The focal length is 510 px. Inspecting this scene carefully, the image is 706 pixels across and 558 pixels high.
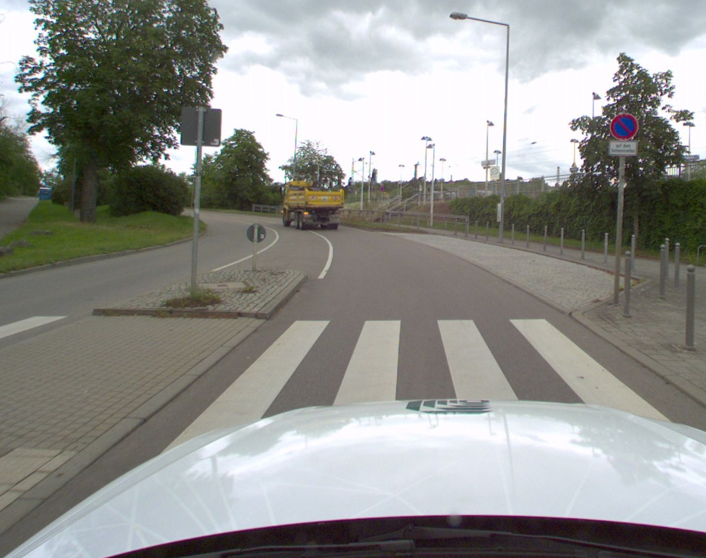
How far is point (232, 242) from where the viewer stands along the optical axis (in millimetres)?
24161

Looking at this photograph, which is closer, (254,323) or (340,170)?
(254,323)

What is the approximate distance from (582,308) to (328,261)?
9048mm

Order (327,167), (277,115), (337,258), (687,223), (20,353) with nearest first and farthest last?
(20,353) < (337,258) < (687,223) < (277,115) < (327,167)

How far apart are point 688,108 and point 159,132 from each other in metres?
30.5

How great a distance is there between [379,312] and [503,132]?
17036mm

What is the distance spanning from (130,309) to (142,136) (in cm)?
2175

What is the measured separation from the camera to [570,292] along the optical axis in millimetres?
8648

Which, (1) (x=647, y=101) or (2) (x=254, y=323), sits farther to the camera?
(1) (x=647, y=101)

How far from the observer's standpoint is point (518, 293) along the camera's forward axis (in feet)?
29.3

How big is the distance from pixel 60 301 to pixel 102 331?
3252 millimetres

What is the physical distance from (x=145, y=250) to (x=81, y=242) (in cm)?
193

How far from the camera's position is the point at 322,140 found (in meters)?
60.7

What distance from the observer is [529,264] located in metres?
13.1

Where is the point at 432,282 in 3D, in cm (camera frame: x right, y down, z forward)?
(174, 6, 1071)

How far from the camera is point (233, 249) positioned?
19.9 metres

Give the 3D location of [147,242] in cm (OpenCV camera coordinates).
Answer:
(-760, -151, 2105)

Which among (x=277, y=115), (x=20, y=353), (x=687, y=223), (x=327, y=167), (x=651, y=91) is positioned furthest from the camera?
(x=327, y=167)

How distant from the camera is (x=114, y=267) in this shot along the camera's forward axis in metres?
14.5

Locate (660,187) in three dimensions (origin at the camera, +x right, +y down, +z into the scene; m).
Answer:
(13.56, -3.84, 20.14)

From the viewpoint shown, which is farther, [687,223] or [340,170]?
[340,170]

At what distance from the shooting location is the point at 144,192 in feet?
123

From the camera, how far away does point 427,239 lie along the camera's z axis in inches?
949
